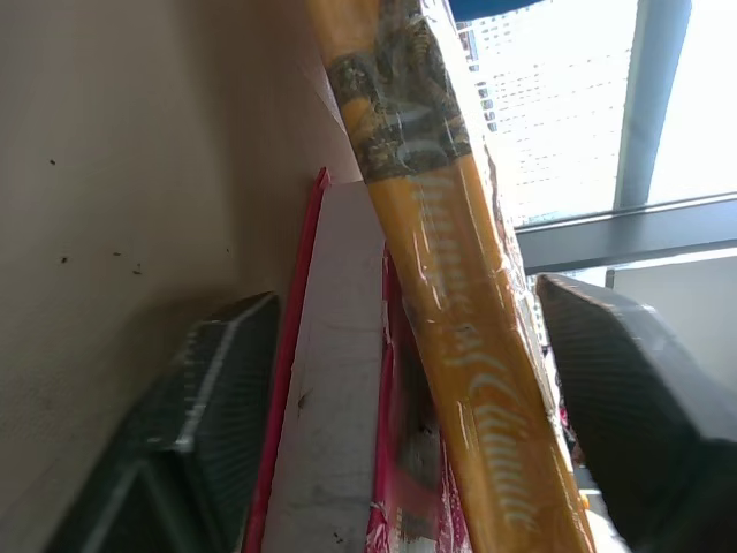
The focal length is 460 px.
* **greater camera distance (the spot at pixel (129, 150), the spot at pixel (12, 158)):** spot at pixel (129, 150)
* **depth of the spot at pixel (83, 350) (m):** 0.080
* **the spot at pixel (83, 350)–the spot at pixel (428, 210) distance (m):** 0.069
